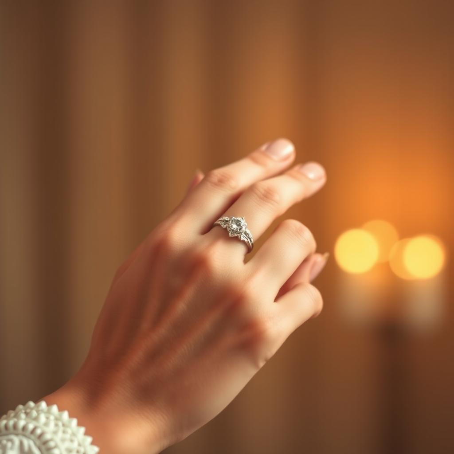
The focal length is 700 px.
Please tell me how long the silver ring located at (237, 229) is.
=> around 1.9 cm
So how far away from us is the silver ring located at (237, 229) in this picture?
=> That's 32.8 cm.
